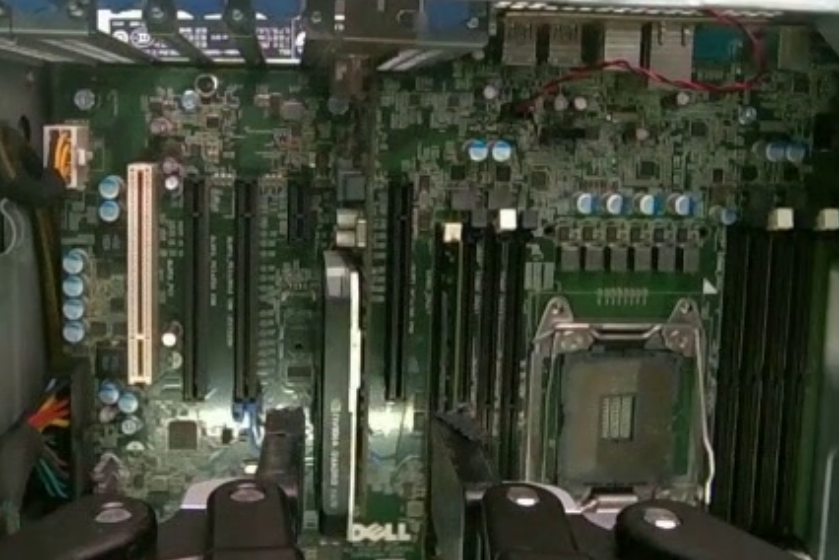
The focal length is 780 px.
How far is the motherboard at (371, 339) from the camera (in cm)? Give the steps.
Actual span ≈ 26.6 cm
Edges: (91, 368), (728, 303)
Span in pixels = sqrt((728 - 91)^2 + (368 - 303)^2) = 640 px
Distance = focal length * actual span / span in pixels = 780 * 26.6 / 640 = 32.4 cm
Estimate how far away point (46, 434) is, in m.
0.29
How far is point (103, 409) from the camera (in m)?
0.31
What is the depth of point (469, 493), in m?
0.11
